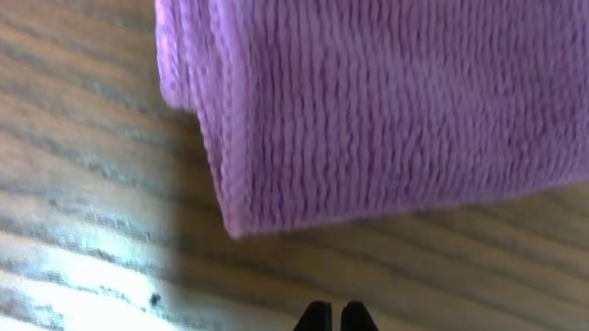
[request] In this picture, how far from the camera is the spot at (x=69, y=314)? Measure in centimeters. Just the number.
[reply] 11.5
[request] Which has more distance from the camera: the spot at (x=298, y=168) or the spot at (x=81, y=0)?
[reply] spot at (x=81, y=0)
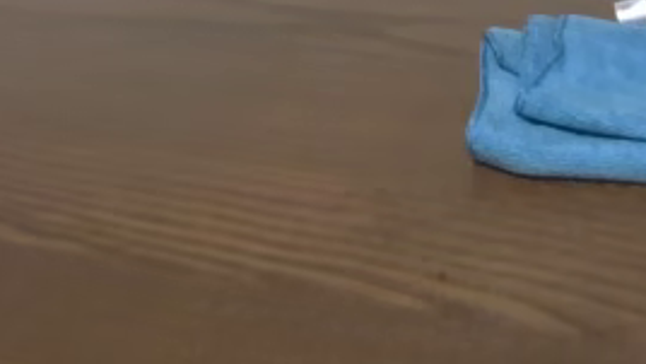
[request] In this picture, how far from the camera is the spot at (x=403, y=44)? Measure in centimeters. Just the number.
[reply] 53.6
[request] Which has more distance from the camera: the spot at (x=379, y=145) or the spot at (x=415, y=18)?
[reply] spot at (x=415, y=18)
